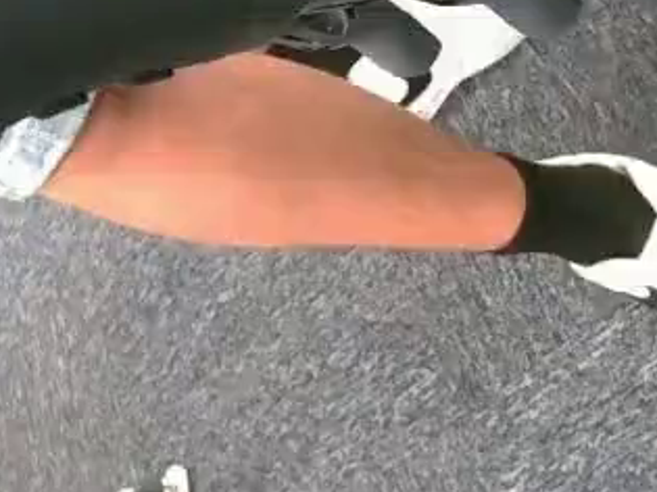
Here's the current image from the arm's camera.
- Is the point at (157, 315) in excess of 160 cm from the lens? Format: JSON
- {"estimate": false}
- What's farther from the viewpoint: the point at (443, 342) or the point at (67, 436)? Format: JSON
- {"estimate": "point at (67, 436)"}
- The point at (34, 395) and the point at (443, 342): distance in centimeters? Format: JSON
- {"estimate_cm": 71.8}
- Which is farther away in this picture, the point at (484, 82) or the point at (34, 395)? Format: JSON
- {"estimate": "point at (34, 395)"}
- From where the camera sits, does the point at (190, 413) lie nearer than the point at (88, 388)? Format: JSON
- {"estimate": true}
- Could you work out the distance between the point at (157, 315) and the point at (67, 436) in centimeters? Format: JSON
- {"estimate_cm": 23.4}
- Estimate the real-world distance between the point at (190, 413) and the point at (88, 388). (Unit: centimeters) Format: JSON
- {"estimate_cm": 21.9}
